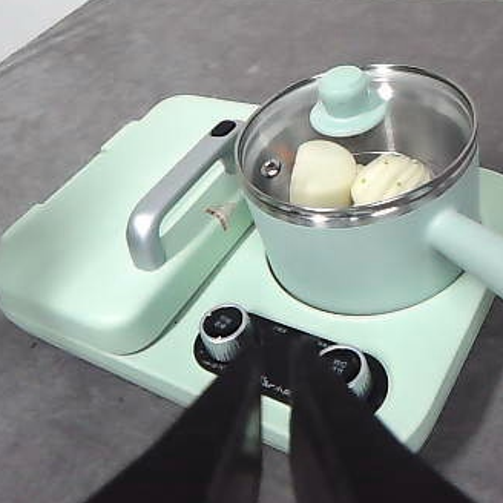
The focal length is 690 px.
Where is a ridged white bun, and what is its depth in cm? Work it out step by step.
Position in the image: (387, 180)
Edges: (351, 193), (420, 161)
Apparent size = √((420 − 351)² + (193 − 161)²) = 76 px
Actual size ≈ 4.8 cm
Distance = focal length × actual size / apparent size = 690 × 4.8 / 76 = 43.6 cm
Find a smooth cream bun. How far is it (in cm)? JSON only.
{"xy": [322, 175], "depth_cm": 44.6}
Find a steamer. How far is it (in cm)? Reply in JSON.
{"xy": [368, 249], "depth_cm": 40.5}
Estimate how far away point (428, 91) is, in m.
0.456
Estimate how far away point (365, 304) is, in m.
0.438
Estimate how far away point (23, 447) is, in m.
0.497
